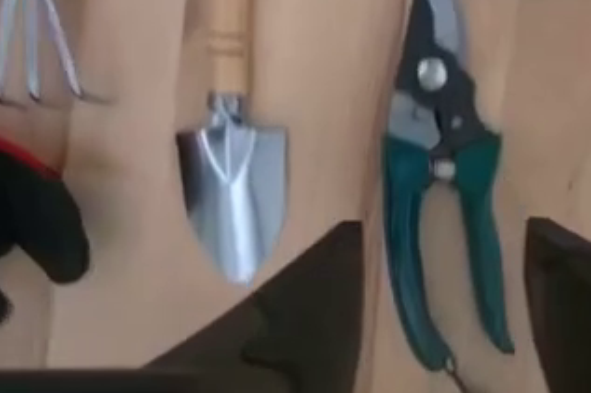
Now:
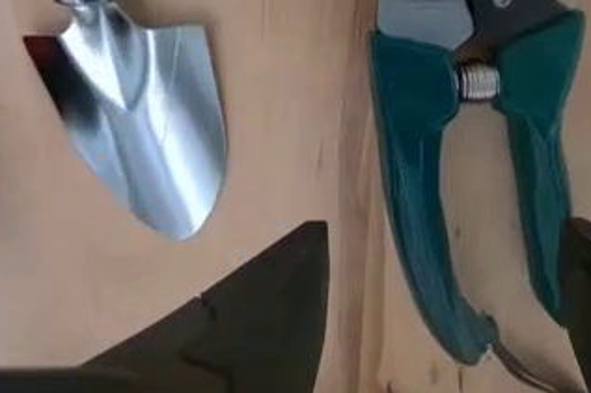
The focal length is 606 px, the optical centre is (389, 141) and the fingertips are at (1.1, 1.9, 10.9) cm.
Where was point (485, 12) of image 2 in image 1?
[447, 129]
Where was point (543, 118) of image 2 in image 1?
[481, 192]
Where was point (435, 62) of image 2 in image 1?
[419, 152]
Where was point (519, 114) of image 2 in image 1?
[467, 189]
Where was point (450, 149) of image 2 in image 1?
[425, 218]
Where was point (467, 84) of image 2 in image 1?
[436, 168]
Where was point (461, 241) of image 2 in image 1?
[430, 288]
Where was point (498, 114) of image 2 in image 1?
[455, 192]
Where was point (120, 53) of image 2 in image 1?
[234, 144]
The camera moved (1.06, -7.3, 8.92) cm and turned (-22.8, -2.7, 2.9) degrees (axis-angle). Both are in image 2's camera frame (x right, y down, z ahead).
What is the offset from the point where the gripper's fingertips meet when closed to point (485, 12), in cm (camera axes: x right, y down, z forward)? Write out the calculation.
Match in image 1: (447, 129)
Lens distortion: small
With the camera's turn undone = (447, 129) rotated by (22.8, 2.7, -2.9) degrees = (476, -133)
Disparity in y = -133 - 12 = -145 px
Pixels from centre = -133 - 141 = -274 px
Depth = (focal length * move down - pixels from centre * move ahead) / disparity = (606 * (-7.3) - (-274) * 8.92) / (-145) = (-4423.8 - (-2444.08)) / (-145) = -1979.72 / (-145) = 13.7 cm
Right of the camera = (x - centre x) * depth / focal length = (485 - 389) * 13.7 / 606 = 2.2 cm
Down from the camera = (y - centre y) * depth / focal length = (12 - 141) * 13.7 / 606 = -2.9 cm
From the fingertips = (right, down, depth) - fingertips = (2.2, -2.9, 13.7) - (1.1, 1.9, 10.9) = (1.1, -4.8, 2.8) cm
Is that point where the fingertips would close? no
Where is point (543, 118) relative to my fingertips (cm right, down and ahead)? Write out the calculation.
Match in image 1: (481, 192)
Lens distortion: small
With the camera's turn undone = (481, 192) rotated by (22.8, 2.7, -2.9) degrees = (512, -62)
Disparity in y = -62 - 118 = -180 px
Pixels from centre = -62 - 141 = -203 px
Depth = (focal length * move down - pixels from centre * move ahead) / disparity = (606 * (-7.3) - (-203) * 8.92) / (-180) = (-4423.8 - (-1810.76)) / (-180) = -2613.04 / (-180) = 14.5 cm
Right of the camera = (x - centre x) * depth / focal length = (543 - 389) * 14.5 / 606 = 3.7 cm
Down from the camera = (y - centre y) * depth / focal length = (118 - 141) * 14.5 / 606 = -0.6 cm
From the fingertips = (right, down, depth) - fingertips = (3.7, -0.6, 14.5) - (1.1, 1.9, 10.9) = (2.6, -2.5, 3.6) cm
Is that point where the fingertips would close? no
